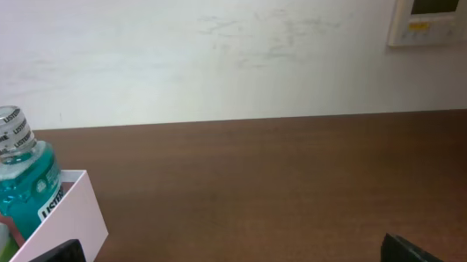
The mouthwash bottle is on the left or the right of the end effector?
Options: right | left
Answer: left
How far away along the pointing direction is the mouthwash bottle from the gripper fingertips?
Options: 11.7cm | 6.7cm | 36.4cm | 20.7cm
Answer: 11.7cm
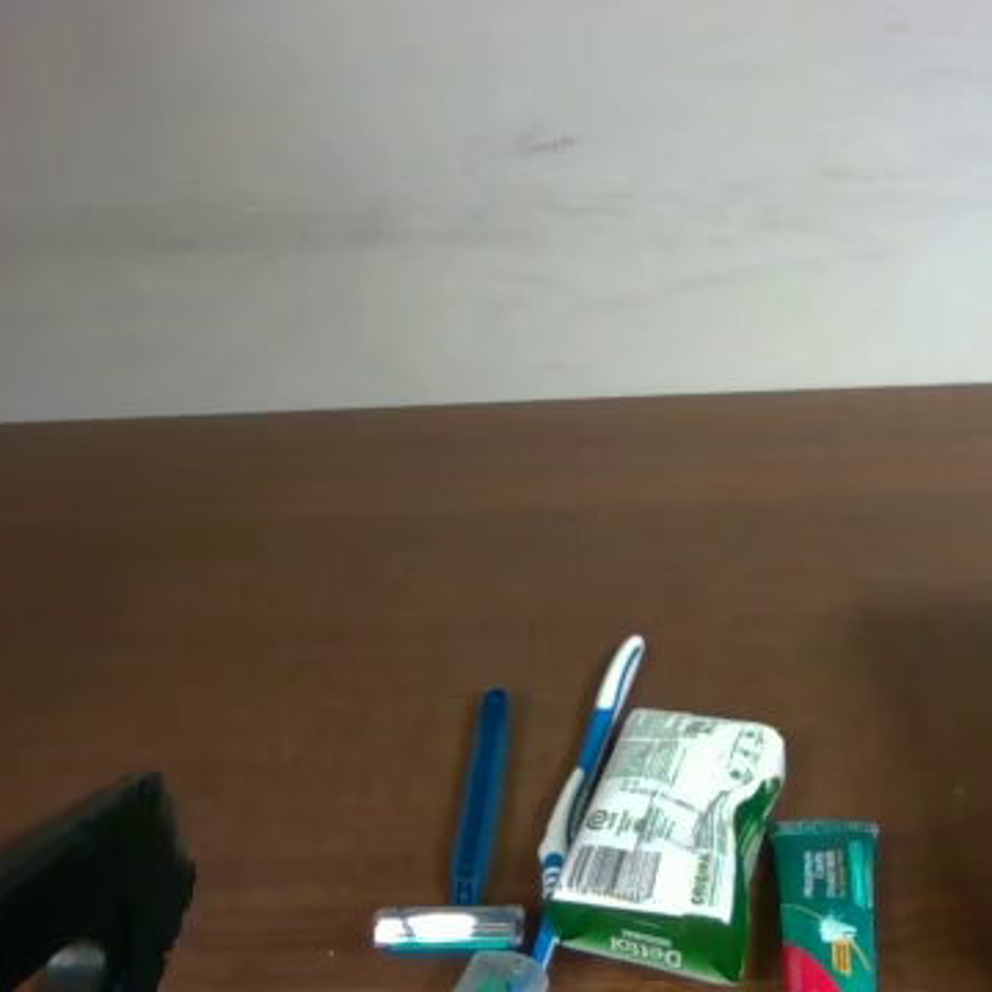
The toothpaste tube at (825, 850) is on the left or the right of the end effector?
Options: right | left
Answer: right
How far away along the pointing direction is the toothpaste tube at (825, 850) from the gripper fingertips?
Options: 6.3cm | 28.3cm | 59.8cm | 13.4cm
Answer: 13.4cm
